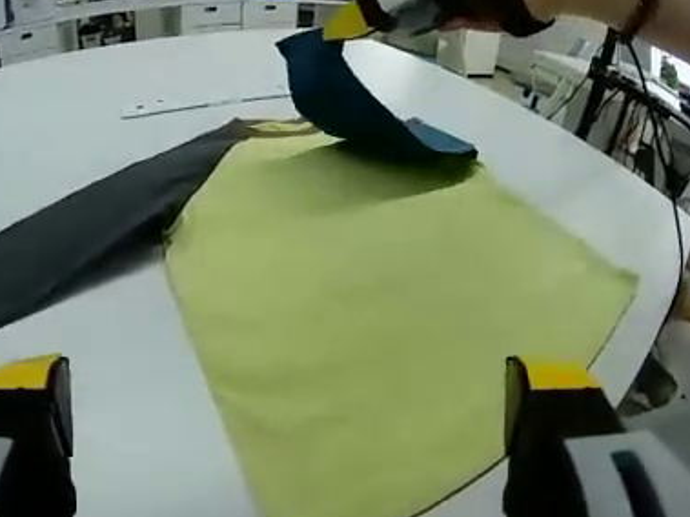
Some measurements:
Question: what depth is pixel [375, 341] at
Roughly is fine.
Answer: Around 233mm.

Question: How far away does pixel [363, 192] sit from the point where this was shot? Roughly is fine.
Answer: 351mm, roughly.

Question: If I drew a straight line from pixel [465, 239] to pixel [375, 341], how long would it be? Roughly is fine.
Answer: I get 139mm.

